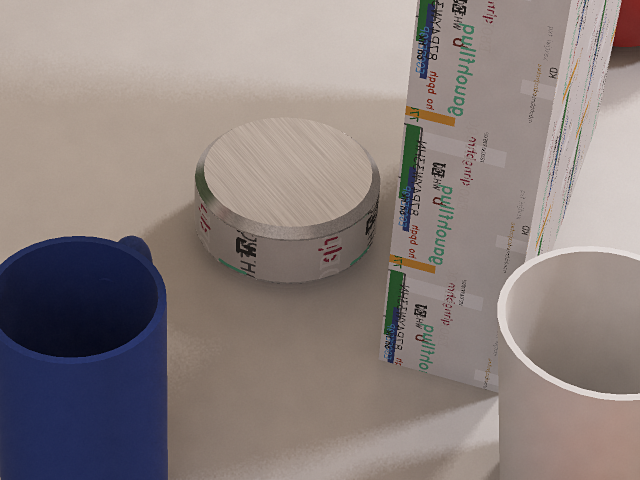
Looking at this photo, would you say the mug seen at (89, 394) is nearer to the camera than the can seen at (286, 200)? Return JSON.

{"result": true}

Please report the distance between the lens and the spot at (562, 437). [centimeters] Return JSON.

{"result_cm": 66.7}

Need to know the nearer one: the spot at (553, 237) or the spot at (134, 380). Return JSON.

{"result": "spot at (134, 380)"}

